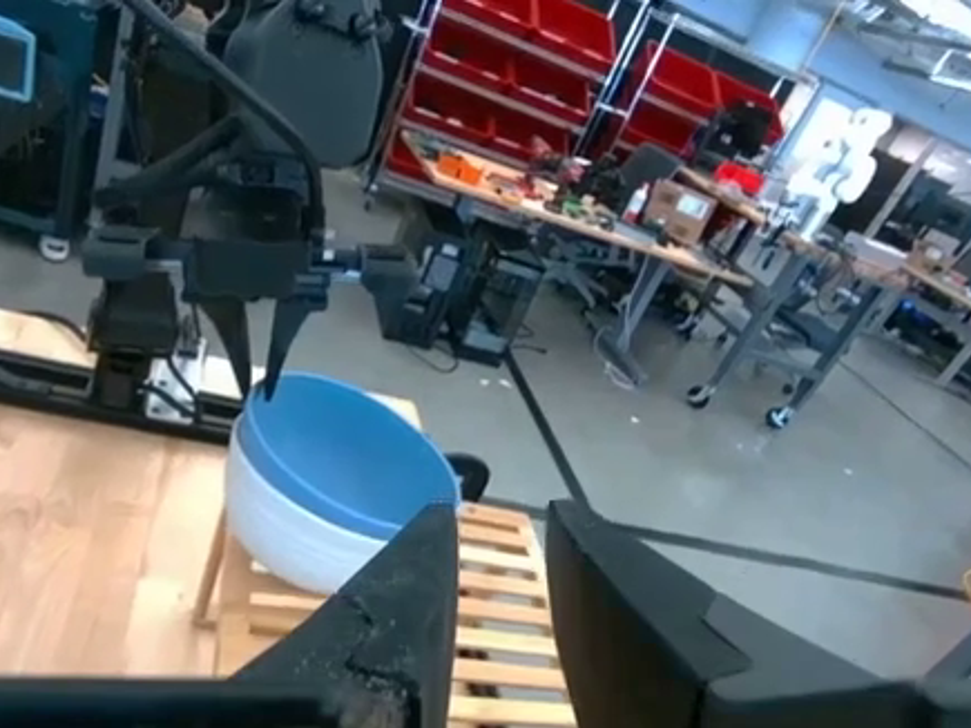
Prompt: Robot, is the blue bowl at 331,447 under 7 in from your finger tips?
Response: No.

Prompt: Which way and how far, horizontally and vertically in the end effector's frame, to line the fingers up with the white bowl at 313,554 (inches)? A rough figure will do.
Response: Left by 3 in and down by 6 in.

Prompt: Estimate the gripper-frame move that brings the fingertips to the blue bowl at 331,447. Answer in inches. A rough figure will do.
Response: Left by 3 in, down by 6 in and forward by 14 in.

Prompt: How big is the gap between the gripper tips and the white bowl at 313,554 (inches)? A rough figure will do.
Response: 12 in.

